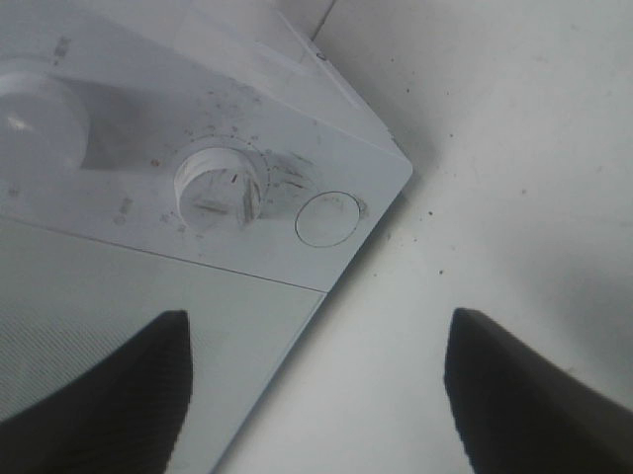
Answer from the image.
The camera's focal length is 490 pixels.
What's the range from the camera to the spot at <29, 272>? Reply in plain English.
Seen from the camera, the spot at <29, 272> lies at a depth of 225 mm.
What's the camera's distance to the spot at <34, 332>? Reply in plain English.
From where the picture was taken, the spot at <34, 332> is about 246 mm away.
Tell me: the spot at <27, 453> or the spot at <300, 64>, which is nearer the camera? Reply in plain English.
Between the spot at <27, 453> and the spot at <300, 64>, the lens is nearest to the spot at <27, 453>.
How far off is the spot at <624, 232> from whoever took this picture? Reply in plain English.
The camera is separated from the spot at <624, 232> by 179 mm.
